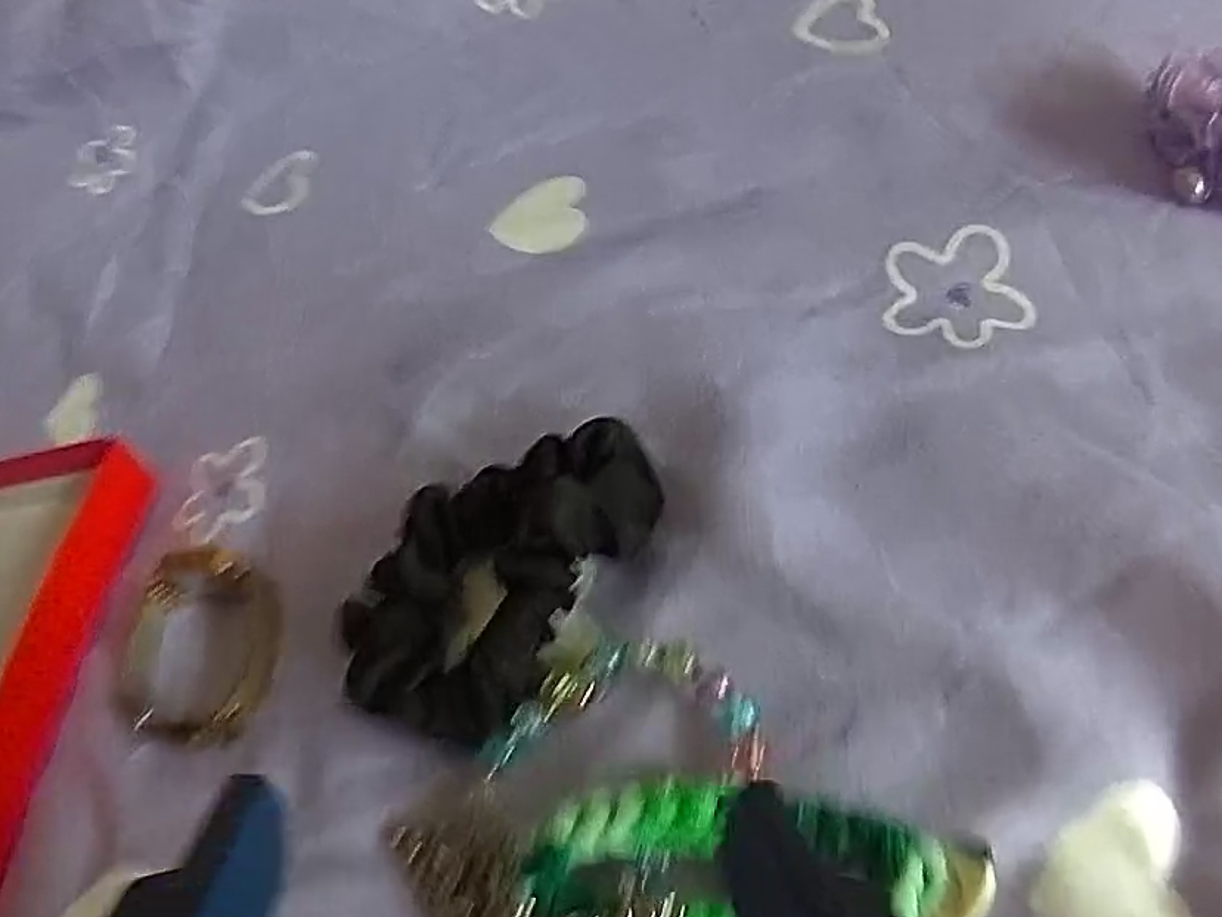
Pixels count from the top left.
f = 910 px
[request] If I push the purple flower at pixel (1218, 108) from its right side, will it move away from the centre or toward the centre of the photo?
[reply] toward the centre
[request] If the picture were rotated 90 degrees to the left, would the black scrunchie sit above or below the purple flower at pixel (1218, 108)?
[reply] below
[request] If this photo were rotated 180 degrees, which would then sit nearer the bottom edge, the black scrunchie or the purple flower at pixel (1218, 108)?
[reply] the purple flower
